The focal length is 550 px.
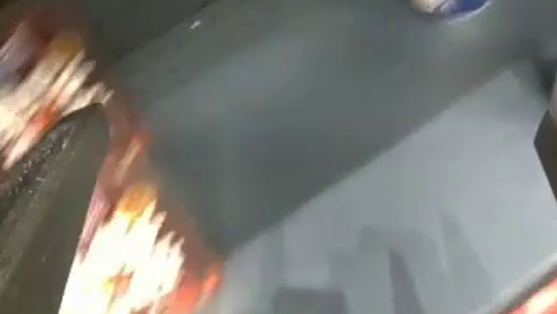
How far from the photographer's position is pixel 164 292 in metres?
0.31

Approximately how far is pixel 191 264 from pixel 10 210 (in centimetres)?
23.1

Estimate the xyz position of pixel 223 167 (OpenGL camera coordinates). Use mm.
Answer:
(-39, -8, -401)

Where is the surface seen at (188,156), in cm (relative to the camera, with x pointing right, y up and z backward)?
(-6.7, 0.0, -41.3)

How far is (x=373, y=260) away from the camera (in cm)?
34.0

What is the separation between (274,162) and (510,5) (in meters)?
0.23

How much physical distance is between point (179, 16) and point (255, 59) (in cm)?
7.2

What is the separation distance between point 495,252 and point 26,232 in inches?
11.80

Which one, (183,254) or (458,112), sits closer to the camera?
(183,254)

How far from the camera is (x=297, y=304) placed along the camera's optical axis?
0.33 meters

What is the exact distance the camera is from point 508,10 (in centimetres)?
43.5

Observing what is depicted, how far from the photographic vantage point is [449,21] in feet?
1.44

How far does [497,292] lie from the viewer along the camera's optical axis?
0.32 m

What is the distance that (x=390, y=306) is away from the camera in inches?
12.71

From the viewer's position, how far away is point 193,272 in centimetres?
32.1

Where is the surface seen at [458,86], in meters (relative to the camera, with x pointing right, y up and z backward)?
(0.130, 0.050, -0.402)

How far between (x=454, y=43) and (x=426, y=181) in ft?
0.41

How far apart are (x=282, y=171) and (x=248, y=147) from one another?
0.112 ft

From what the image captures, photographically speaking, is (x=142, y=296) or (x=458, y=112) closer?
(x=142, y=296)

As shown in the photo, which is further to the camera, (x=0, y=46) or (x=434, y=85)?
(x=434, y=85)

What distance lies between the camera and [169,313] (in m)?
0.33
